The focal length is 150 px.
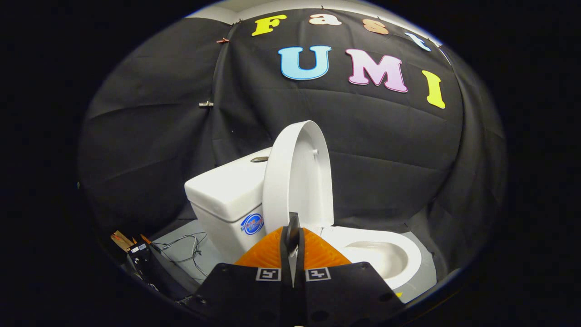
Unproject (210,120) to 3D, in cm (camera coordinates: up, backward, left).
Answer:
(39.9, -88.0, 59.7)

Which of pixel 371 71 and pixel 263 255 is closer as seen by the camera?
pixel 263 255

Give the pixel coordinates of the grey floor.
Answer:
(422, 272)

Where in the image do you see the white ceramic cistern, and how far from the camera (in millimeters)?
(224, 193), 167 millimeters

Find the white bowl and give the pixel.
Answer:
(386, 254)

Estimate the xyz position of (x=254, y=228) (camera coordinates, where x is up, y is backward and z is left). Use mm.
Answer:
(-99, -196, 58)

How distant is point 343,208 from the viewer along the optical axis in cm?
85.0

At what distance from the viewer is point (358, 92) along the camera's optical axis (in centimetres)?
61.4

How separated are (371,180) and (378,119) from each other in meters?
0.38

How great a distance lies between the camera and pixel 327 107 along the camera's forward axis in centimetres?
68.1

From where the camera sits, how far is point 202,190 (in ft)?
0.56

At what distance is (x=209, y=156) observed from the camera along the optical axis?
0.96 metres

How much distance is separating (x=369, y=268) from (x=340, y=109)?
2.488 ft

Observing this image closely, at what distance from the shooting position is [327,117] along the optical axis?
70.0 cm

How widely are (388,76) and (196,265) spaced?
159.8cm

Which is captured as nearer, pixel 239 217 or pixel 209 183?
pixel 239 217

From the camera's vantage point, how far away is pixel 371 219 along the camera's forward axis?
0.83 metres

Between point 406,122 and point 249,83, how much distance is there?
93.0 cm

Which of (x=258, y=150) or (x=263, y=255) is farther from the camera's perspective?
(x=258, y=150)

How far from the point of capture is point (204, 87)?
737 mm
